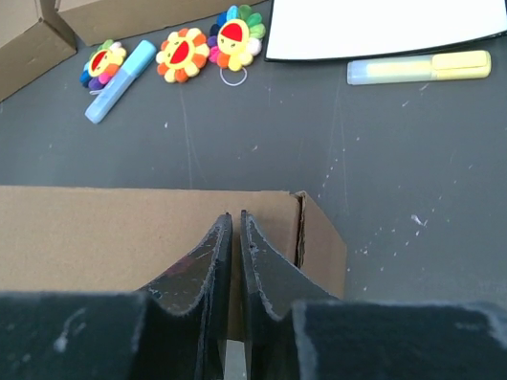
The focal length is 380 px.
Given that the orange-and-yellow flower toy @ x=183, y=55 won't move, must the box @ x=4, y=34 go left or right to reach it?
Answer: right
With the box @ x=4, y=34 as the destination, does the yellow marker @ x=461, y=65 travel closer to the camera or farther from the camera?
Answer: farther
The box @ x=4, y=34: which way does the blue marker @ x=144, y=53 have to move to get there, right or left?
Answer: left
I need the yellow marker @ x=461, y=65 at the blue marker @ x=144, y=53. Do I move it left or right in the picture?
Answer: left
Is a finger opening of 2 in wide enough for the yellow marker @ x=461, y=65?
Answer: yep
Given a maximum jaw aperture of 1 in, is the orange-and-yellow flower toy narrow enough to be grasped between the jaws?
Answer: nope
